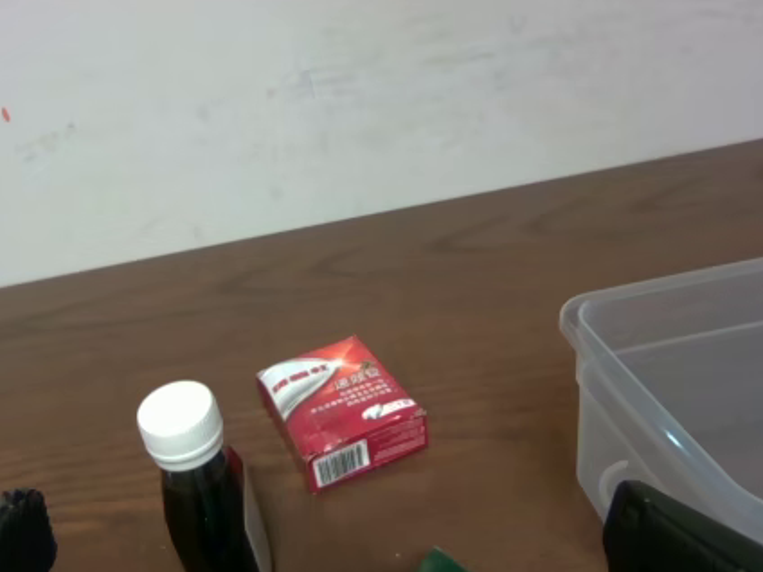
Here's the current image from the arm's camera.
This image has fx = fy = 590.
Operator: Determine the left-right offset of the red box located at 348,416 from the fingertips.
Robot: right: 19 millimetres
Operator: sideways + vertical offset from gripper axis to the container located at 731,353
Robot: right: 201 millimetres and down: 70 millimetres
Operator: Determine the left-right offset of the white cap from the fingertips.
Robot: left: 50 millimetres
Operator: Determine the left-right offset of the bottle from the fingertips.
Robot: left: 39 millimetres
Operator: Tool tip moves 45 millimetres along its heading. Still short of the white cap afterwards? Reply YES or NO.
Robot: YES
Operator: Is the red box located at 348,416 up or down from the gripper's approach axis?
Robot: down
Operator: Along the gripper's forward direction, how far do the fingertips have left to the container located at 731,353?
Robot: 171 millimetres
